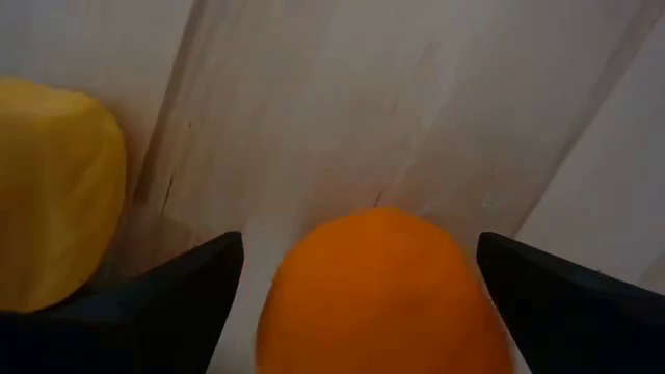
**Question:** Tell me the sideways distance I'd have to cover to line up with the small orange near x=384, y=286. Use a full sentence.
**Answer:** The horizontal offset in the image from the tool tip to the small orange near x=384, y=286 is 0.3 cm to the right.

